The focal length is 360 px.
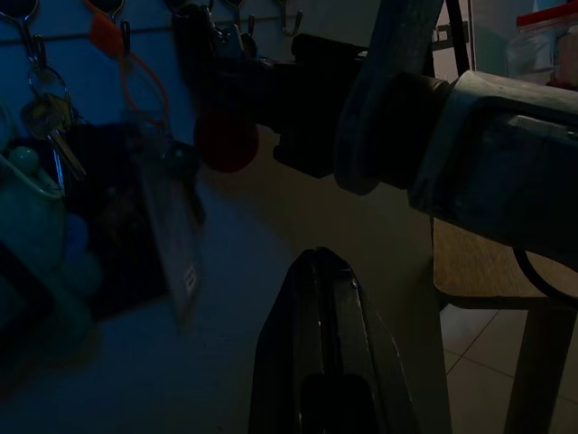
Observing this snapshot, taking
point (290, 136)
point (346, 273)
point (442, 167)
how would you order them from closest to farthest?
point (346, 273), point (442, 167), point (290, 136)

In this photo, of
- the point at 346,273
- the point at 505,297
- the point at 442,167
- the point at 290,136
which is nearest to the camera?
the point at 346,273

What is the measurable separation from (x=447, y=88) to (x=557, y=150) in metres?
0.040

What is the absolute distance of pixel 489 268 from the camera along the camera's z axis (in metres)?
0.412

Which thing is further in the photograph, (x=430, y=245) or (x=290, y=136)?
(x=430, y=245)

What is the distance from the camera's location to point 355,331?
7.3cm

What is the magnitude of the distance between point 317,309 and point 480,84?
0.089 meters

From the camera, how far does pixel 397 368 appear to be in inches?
2.72

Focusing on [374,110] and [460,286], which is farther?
[460,286]

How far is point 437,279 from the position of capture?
0.413 meters

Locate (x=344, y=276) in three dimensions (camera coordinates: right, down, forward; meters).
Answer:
(0.013, 0.013, 0.087)

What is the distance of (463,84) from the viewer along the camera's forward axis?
114 millimetres

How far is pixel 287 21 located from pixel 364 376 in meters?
0.253

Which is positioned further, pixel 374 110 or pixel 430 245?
pixel 430 245

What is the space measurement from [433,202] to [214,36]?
0.468 feet

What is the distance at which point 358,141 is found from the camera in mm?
133

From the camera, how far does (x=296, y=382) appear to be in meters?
0.066

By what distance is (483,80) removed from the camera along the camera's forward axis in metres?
0.114

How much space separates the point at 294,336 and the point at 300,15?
0.255 metres

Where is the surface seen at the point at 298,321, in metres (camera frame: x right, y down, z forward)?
(0.002, 0.021, 0.075)

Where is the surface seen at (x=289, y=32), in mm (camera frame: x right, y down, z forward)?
(0, -133, 255)

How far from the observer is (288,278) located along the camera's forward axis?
9.0 cm

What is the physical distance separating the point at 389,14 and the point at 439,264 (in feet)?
1.168
